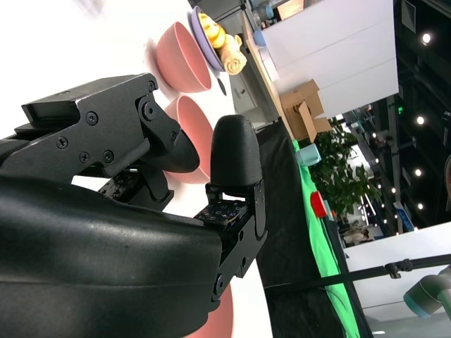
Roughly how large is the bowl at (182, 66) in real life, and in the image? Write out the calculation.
True span ≈ 10.4 cm
Edges: (165, 32), (195, 92)
Apparent span = sqrt((195 - 165)^2 + (92 - 32)^2) = 67 px
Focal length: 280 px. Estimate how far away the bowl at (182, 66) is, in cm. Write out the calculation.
Distance from the camera = focal length * true span / apparent span = 280 * 10.4 / 67 = 43.5 cm
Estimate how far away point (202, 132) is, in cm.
42.4
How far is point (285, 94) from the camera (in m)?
2.26
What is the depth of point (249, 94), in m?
1.97
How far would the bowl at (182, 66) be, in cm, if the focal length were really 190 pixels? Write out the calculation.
Distance from the camera = focal length * true span / apparent span = 190 * 10.4 / 67 = 29.5 cm
